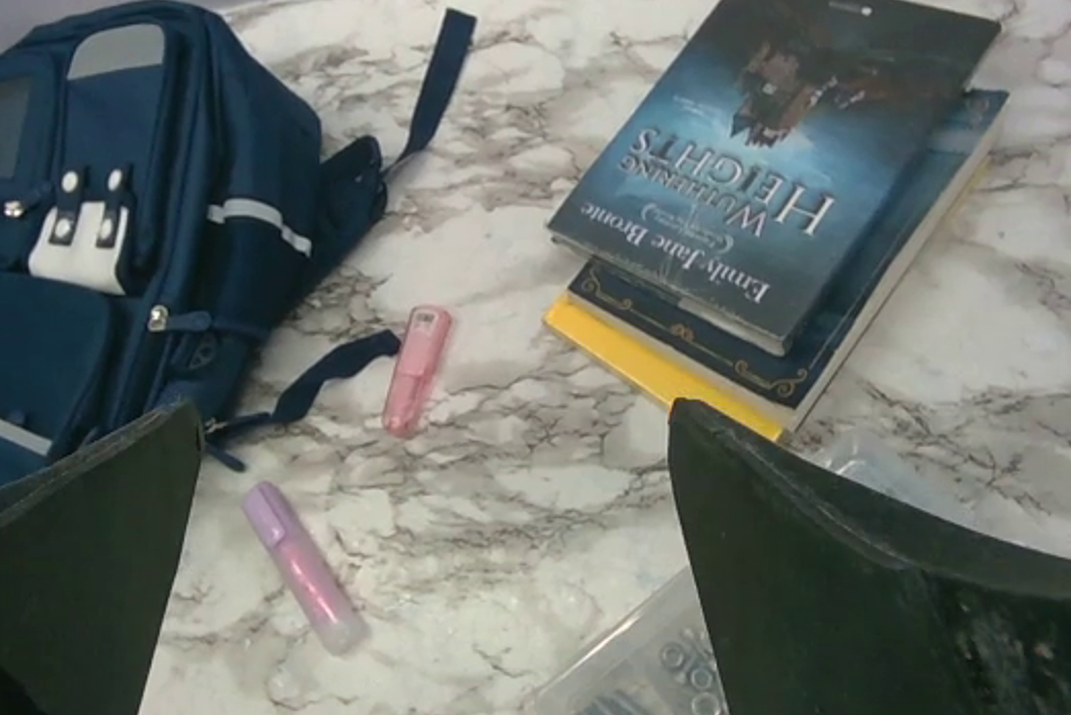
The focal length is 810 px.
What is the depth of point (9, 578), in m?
0.088
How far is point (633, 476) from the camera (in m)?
0.438
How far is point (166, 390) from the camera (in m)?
0.499
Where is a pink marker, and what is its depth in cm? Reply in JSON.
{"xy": [416, 369], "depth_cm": 50.5}
